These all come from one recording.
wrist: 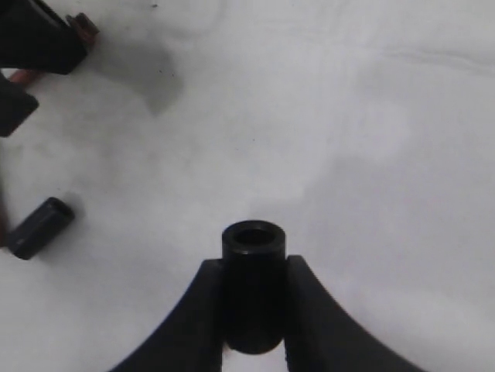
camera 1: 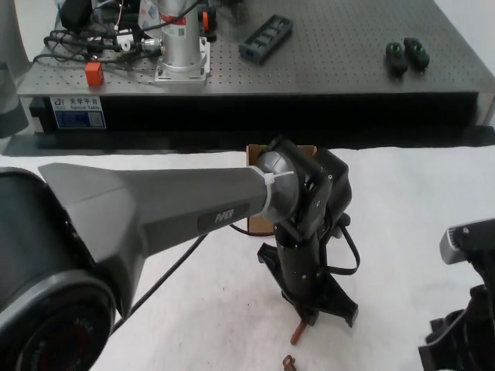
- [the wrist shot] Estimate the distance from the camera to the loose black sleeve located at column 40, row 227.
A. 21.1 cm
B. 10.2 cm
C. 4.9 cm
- A.
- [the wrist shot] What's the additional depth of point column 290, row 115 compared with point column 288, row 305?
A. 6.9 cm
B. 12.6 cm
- B.
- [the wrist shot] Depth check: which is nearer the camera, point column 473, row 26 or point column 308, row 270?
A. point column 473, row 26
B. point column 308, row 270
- B.
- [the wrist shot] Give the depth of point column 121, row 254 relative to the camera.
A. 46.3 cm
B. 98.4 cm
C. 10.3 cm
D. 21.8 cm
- D.
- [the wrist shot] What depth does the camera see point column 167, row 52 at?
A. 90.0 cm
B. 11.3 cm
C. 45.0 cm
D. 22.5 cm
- D.
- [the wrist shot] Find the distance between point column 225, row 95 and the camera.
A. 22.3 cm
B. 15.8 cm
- A.
